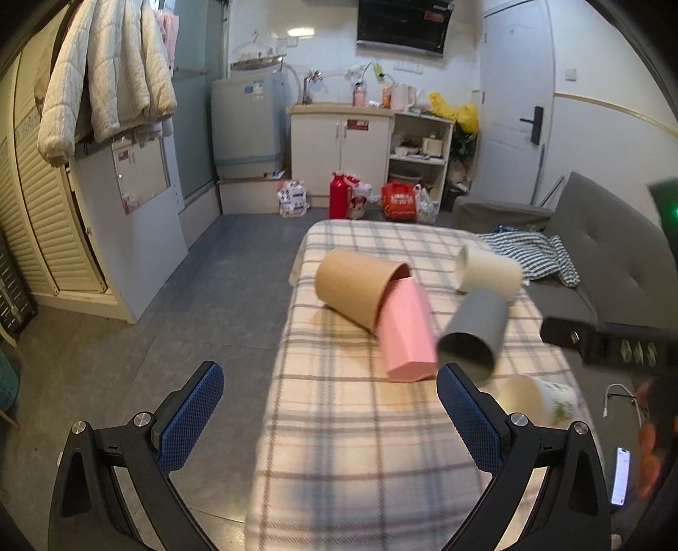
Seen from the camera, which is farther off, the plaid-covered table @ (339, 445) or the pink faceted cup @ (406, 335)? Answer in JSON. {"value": "pink faceted cup"}
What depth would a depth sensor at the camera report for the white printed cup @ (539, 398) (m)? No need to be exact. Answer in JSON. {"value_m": 0.15}
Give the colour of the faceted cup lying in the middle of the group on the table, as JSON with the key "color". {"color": "pink"}
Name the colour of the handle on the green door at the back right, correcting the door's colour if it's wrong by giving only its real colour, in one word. White
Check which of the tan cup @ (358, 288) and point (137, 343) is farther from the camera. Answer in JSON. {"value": "point (137, 343)"}
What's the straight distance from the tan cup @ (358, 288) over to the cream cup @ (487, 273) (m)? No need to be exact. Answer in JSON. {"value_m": 0.20}
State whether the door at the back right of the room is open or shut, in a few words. It is shut.
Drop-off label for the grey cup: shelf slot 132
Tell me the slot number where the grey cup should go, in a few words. Shelf slot 132
